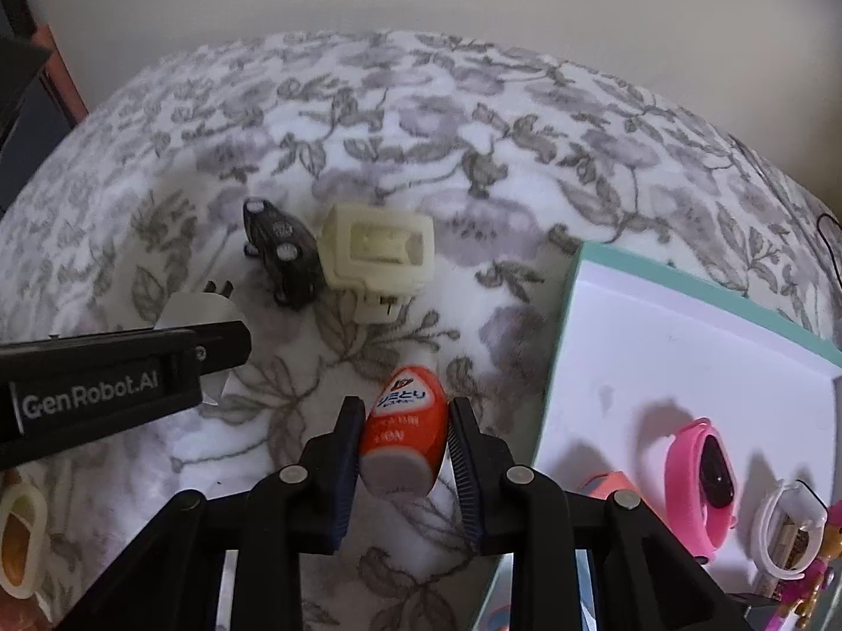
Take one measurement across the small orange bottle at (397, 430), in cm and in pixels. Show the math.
True size ~ 2.5 cm
Endpoints: (364, 423), (446, 441)
Size in the image = sqrt((446 - 364)**2 + (441 - 423)**2) = 84 px
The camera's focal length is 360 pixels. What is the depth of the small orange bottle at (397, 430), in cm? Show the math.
Distance = focal length * true size / size in the image = 360 * 2.5 / 84 = 10.7 cm
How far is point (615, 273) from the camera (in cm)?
15.8
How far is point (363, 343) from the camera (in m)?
0.171
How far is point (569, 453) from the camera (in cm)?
13.7
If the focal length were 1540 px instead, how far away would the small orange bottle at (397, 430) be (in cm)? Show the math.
Distance = focal length * true size / size in the image = 1540 * 2.5 / 84 = 45.8 cm
